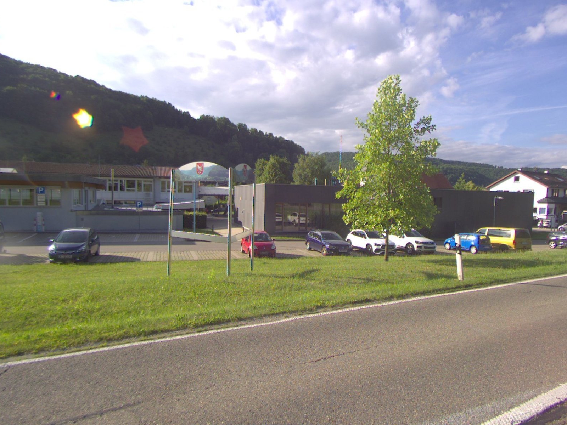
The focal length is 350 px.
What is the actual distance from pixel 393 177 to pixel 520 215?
40860 mm

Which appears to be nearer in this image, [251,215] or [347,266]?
[347,266]

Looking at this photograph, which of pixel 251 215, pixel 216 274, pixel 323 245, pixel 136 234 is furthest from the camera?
pixel 136 234

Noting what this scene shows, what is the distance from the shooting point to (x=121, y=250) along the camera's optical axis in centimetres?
2107

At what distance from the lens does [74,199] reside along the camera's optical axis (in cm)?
3307

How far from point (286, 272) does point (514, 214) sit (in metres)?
46.3

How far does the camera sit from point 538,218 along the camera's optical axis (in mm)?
59297

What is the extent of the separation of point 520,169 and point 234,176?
75.8 meters

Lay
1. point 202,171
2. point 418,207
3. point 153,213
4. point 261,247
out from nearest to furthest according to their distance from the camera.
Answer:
point 202,171, point 418,207, point 261,247, point 153,213

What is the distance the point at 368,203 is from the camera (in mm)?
15513

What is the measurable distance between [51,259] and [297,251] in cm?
1342

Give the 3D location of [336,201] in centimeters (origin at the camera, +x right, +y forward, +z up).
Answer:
(560, 3714, 115)

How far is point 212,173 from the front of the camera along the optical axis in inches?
421

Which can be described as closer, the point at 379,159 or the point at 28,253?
the point at 379,159

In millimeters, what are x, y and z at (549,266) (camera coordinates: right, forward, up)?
(7763, 10210, -1526)

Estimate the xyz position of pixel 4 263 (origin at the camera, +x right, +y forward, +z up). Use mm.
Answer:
(-12292, 15301, -2169)

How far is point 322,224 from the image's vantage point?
3564 centimetres

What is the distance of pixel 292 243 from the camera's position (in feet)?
89.5

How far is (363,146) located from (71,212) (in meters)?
27.1

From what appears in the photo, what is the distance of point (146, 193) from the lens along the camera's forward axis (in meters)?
49.0

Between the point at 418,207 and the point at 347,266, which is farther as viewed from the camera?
the point at 418,207

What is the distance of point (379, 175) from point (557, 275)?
7.09 m

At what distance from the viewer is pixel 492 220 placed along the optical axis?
145 feet
